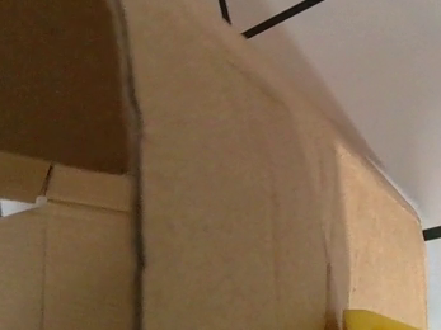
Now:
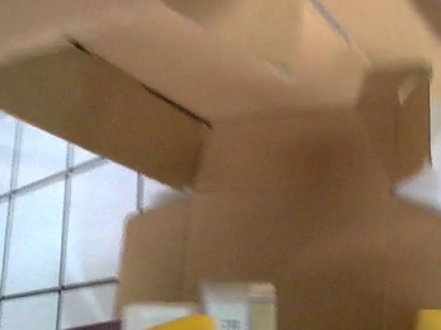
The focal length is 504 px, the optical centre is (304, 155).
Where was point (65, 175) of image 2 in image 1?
out of view
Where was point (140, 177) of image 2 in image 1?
out of view
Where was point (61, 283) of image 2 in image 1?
out of view
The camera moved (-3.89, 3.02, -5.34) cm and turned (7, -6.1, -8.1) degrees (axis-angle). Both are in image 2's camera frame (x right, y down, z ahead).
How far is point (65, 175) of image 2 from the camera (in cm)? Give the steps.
Match in image 1: out of view, so can't triangulate
Depth ≈ 44.1 cm
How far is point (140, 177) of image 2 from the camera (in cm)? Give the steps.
Match in image 1: out of view, so can't triangulate
Depth ≈ 38.0 cm
